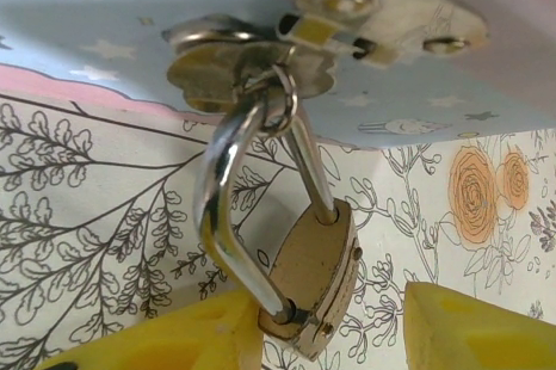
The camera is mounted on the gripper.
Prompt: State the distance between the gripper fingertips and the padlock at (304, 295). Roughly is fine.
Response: Distance is 1 cm.

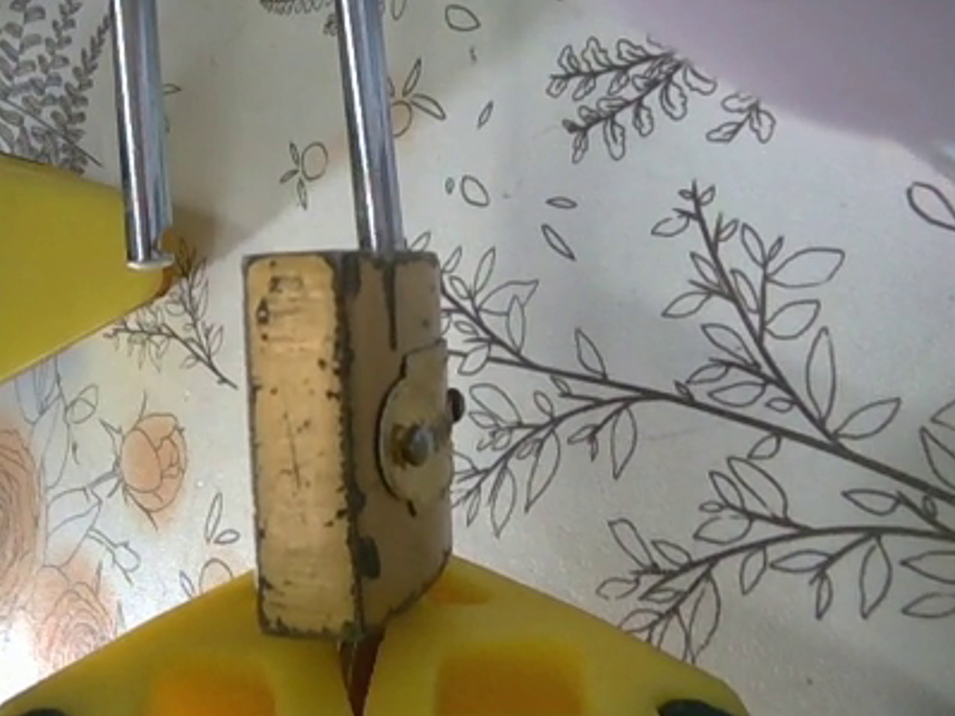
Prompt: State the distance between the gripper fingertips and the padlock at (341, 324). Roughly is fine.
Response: Distance is 4 cm.

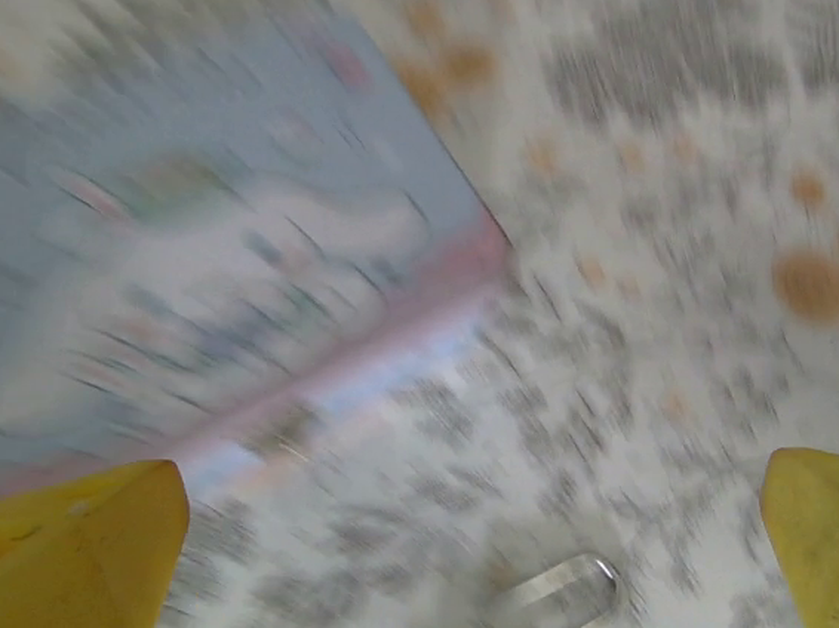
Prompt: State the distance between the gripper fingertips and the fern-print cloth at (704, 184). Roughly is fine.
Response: Distance is 24 cm.

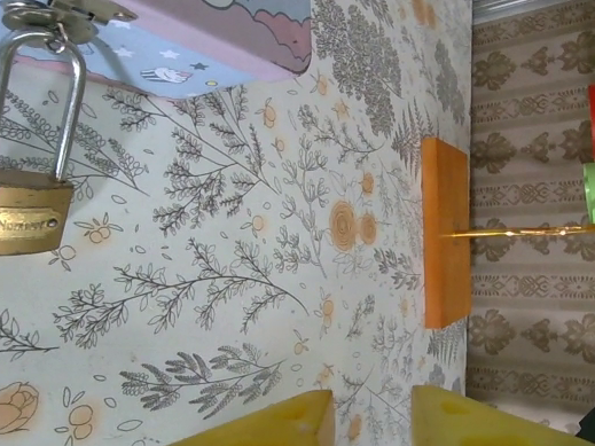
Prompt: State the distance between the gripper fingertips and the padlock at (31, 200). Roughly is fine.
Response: Distance is 13 cm.

